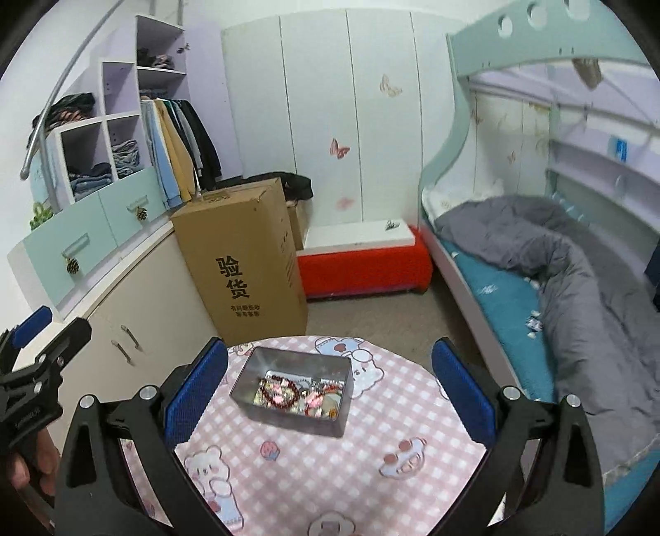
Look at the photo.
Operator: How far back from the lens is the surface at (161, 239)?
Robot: 88.6 cm
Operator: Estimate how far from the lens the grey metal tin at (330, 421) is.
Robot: 24.6 cm
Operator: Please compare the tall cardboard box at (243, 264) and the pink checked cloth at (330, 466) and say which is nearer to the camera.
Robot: The pink checked cloth
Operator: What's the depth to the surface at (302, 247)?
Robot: 143.1 cm
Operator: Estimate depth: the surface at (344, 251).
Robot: 143.0 cm
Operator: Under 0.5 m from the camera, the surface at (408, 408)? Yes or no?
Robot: Yes
